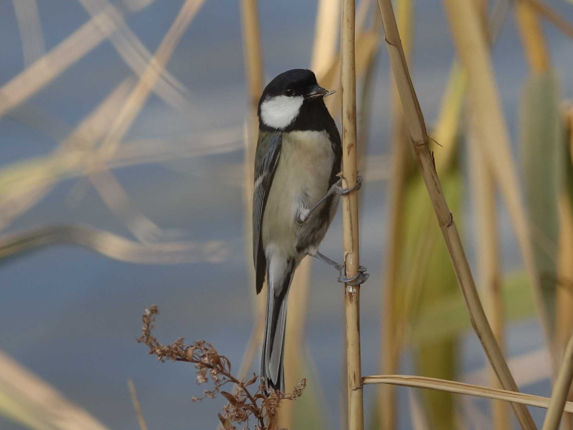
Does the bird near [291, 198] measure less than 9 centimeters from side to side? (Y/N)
Y

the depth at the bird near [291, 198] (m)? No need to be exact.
0.42 meters

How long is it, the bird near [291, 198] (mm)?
139 millimeters

